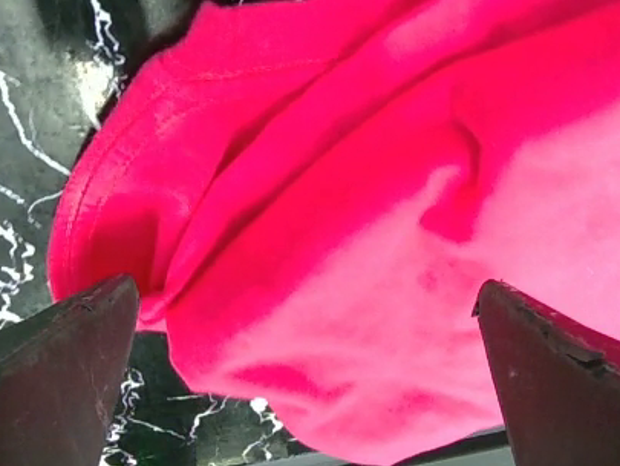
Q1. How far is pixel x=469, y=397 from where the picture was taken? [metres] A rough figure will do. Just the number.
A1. 0.26

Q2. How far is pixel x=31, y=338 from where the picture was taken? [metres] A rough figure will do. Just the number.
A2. 0.10

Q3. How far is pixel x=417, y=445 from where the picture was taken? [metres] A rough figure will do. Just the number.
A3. 0.27

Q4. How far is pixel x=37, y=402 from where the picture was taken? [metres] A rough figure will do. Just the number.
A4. 0.09

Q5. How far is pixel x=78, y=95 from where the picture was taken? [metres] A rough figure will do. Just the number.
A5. 0.17

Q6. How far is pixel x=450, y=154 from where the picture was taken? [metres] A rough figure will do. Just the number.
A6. 0.17

